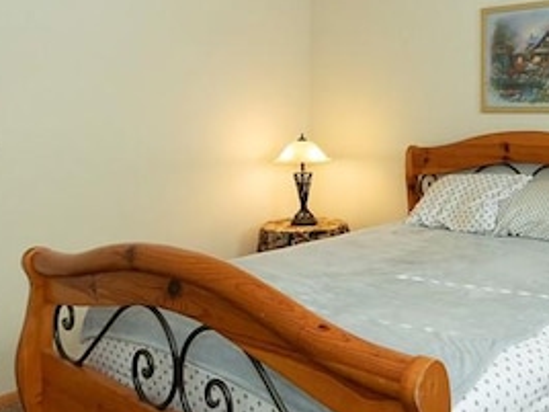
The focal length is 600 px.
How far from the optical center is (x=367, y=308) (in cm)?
188

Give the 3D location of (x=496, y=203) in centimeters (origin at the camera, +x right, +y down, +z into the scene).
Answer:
(114, 0, 291)

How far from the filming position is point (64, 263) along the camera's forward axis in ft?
6.73

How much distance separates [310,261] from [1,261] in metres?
1.62

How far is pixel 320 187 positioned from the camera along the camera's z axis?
173 inches

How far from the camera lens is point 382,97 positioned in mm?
3879

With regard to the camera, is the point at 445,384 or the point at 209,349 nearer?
the point at 445,384

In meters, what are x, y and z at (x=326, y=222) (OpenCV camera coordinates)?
(0.37, 0.10, 4.02)

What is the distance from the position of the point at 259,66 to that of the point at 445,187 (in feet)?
5.32

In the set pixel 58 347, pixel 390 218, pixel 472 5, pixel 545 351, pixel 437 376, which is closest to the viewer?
pixel 437 376

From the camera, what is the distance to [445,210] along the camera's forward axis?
121 inches

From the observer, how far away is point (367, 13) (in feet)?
12.8

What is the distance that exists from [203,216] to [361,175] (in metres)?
1.05

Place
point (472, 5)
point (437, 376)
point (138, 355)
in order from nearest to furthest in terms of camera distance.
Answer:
point (437, 376)
point (138, 355)
point (472, 5)

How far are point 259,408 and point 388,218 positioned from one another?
8.58ft

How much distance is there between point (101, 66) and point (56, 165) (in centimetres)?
57

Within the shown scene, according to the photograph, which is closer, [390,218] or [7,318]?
[7,318]

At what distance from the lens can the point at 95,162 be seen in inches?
138

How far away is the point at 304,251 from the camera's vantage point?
9.00ft

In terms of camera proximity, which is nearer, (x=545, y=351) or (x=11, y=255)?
(x=545, y=351)

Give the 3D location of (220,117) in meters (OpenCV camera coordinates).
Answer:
(-0.32, -0.58, 3.94)

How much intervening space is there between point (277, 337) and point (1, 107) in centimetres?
240

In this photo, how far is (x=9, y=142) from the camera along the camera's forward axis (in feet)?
10.7
